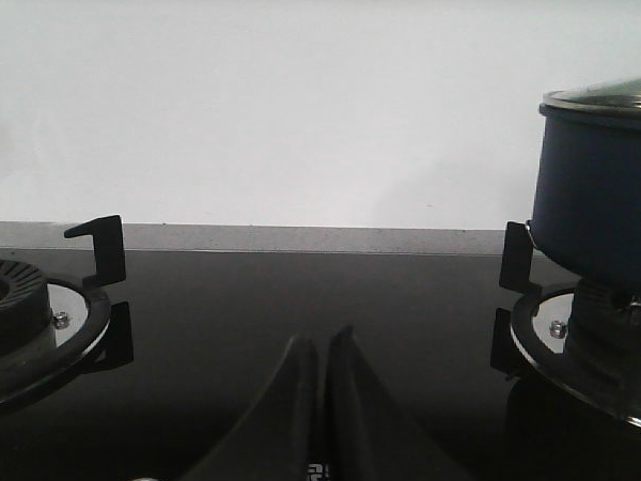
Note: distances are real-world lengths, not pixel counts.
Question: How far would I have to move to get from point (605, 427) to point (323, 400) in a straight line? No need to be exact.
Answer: A straight line from point (605, 427) to point (323, 400) would be 20 centimeters long.

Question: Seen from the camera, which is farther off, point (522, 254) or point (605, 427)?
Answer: Between point (522, 254) and point (605, 427), the greater distance from the camera belongs to point (522, 254).

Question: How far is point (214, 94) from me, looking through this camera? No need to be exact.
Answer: In camera coordinates, point (214, 94) has a depth of 53 centimeters.

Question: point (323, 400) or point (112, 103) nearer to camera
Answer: Between point (323, 400) and point (112, 103), the one more in the foreground is point (323, 400).

